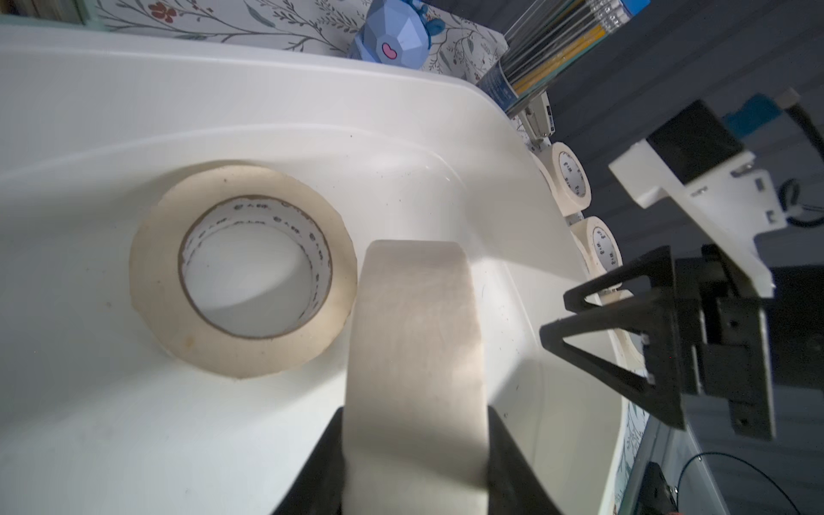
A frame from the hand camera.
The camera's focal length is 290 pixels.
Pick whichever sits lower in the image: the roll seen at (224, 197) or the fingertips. the fingertips
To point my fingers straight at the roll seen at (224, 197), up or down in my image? up
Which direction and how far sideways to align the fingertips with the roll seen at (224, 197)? 4.2 inches left
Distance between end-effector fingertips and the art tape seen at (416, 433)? approximately 1.3 inches
